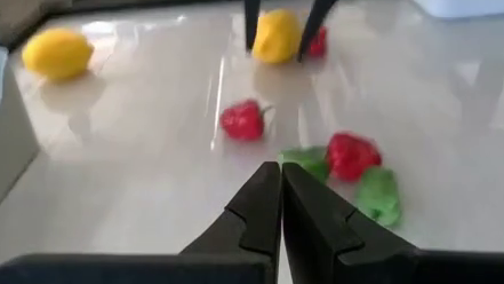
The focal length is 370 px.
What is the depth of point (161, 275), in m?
0.035
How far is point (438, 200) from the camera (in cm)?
22.7
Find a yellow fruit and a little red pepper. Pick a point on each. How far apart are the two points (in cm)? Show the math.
Yellow fruit: at (57, 50), depth ≈ 38.2 cm
Little red pepper: at (352, 154), depth ≈ 23.5 cm
Gap across the image ≈ 28.0 cm
Depth gap = 38.2 - 23.5 = 14.7 cm
Distance = √(gap across the image² + depth gap²) = √(28.0² + 14.7²) = 31.6 cm
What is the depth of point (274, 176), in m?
0.092
